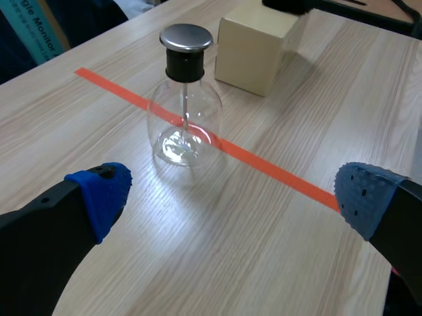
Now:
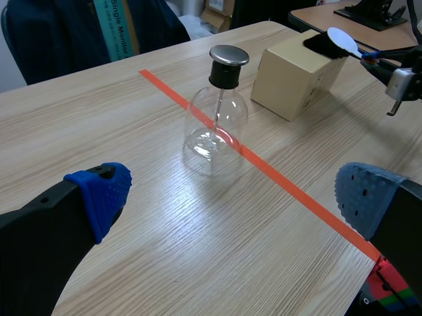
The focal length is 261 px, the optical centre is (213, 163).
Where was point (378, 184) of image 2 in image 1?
on the gripper
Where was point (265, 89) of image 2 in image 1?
[230, 65]
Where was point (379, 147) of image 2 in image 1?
[364, 106]
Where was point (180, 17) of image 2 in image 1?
out of view
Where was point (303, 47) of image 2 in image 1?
[264, 7]
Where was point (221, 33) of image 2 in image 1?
[163, 4]
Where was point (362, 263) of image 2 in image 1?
hidden
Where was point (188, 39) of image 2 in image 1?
[125, 18]
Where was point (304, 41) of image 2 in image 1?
[263, 0]
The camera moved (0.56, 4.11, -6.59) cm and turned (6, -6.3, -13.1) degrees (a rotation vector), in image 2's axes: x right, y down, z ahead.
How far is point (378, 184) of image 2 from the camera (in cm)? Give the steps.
Match in image 1: it moves with the camera, so can't triangulate
Depth by eye ≈ 8.4 cm
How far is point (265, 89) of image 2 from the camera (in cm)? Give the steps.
Match in image 1: (230, 65)
Lens distortion: small
With the camera's turn undone = (230, 65) rotated by (-6, 6.3, 13.1) degrees = (276, 103)
Disparity in y = 103 − 89 = 14 px
Pixels from centre = 103 − 163 = -60 px
Depth = (focal length × move down − pixels from centre × move ahead) ÷ disparity = (261 × 4.11 − (-60) × (-6.59)) ÷ 14 = (1072.71 − 395.4) ÷ 14 = 677.31 ÷ 14 = 48.4 cm
